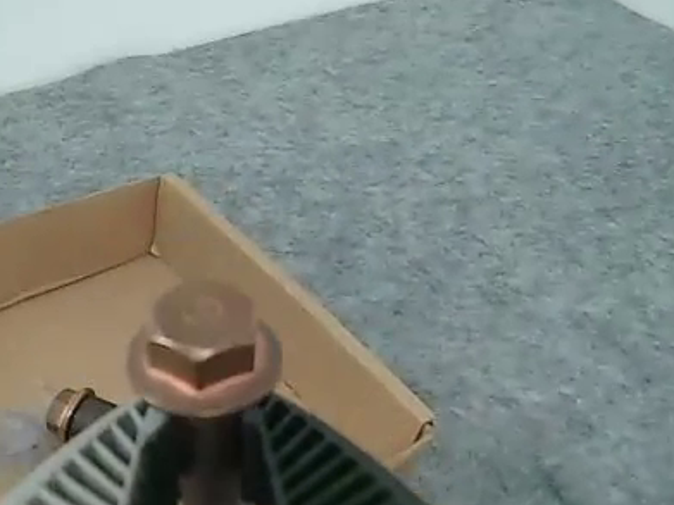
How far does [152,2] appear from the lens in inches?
21.11

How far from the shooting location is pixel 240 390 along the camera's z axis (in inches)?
4.25

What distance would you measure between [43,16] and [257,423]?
0.446 m

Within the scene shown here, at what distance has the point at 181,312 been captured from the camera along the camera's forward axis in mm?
110

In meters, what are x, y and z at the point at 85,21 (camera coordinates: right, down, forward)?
(-0.164, -0.151, 0.509)

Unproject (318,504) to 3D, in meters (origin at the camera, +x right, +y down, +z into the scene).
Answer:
(-0.002, 0.031, 0.095)

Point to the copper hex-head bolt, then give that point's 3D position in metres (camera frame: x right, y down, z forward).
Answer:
(202, 354), at (-0.018, 0.014, 0.104)

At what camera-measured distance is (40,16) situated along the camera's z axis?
1.588 feet

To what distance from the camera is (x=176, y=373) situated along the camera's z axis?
106 millimetres

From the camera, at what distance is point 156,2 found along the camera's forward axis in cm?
53.7

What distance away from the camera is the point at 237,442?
115 mm

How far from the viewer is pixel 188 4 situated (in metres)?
0.557
